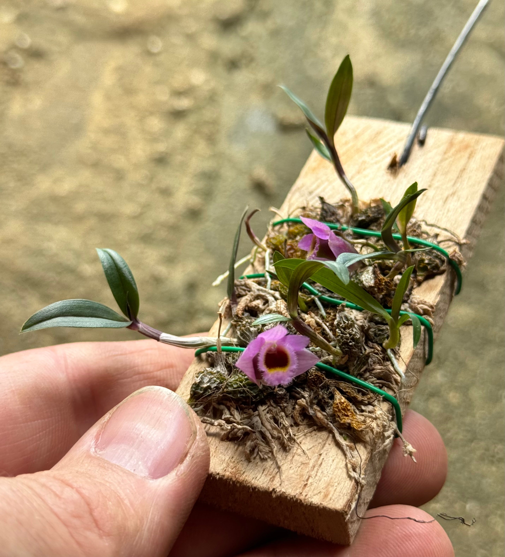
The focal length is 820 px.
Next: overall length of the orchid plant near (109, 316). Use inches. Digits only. 1.5
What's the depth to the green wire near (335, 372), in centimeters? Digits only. 15.7
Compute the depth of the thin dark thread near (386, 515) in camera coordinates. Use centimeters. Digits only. 16.8
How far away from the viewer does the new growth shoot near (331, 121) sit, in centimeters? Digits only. 17.3
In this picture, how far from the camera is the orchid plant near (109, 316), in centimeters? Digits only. 15.9
